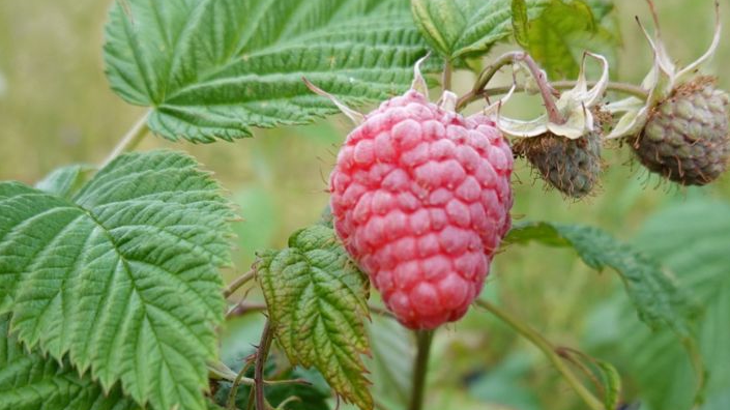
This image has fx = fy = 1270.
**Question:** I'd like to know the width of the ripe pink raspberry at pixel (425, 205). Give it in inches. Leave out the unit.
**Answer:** 0.7

